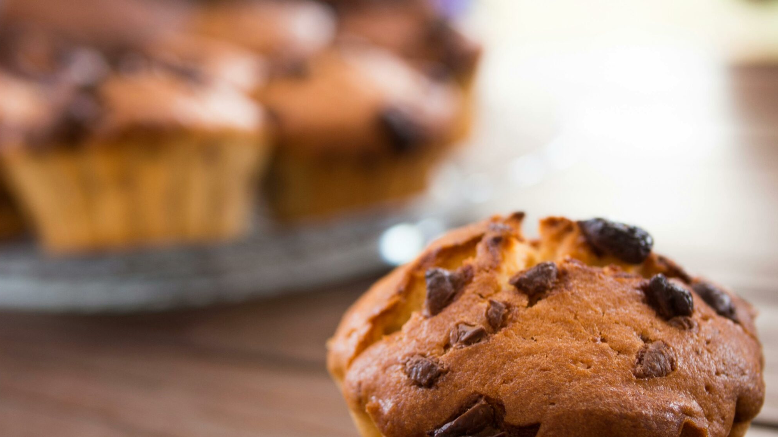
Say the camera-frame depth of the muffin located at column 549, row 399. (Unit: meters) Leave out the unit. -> 0.196
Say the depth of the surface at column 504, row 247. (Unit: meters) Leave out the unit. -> 0.218
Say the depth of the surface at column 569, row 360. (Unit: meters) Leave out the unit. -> 0.199
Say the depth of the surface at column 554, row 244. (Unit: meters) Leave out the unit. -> 0.222
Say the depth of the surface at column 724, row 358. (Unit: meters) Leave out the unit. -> 0.204
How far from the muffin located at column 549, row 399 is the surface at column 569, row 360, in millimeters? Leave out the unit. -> 8
